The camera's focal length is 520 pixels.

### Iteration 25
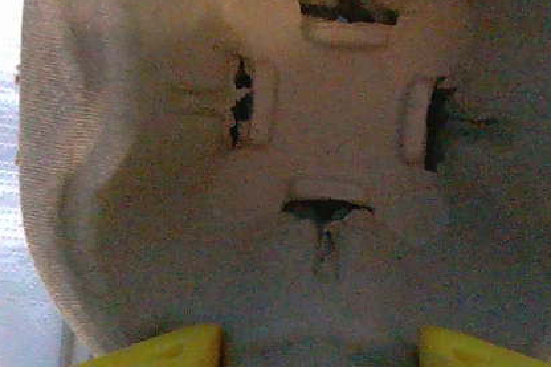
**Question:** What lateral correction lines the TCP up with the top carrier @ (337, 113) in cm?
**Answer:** right: 0.4


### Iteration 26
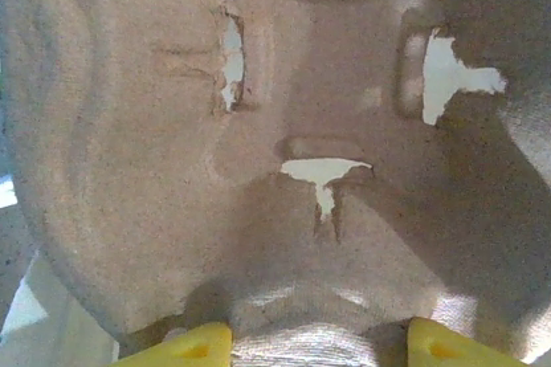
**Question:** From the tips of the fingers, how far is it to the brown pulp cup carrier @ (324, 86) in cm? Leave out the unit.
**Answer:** 6.2


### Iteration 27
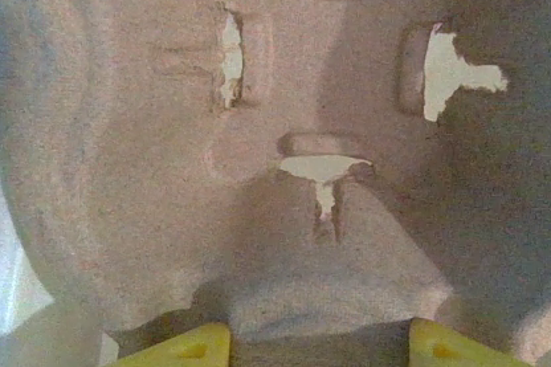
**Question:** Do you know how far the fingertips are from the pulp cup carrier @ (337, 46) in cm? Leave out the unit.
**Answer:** 6.8


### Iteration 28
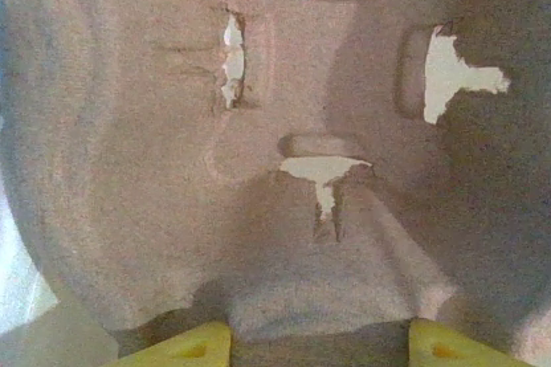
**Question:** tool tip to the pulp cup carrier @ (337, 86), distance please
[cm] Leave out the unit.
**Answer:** 6.0


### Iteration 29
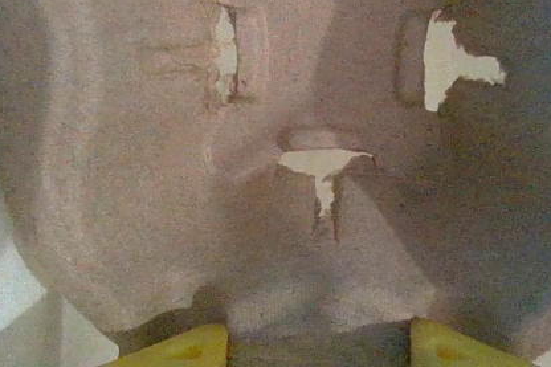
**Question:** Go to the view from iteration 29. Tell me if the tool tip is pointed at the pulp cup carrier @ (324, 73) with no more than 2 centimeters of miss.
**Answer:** No

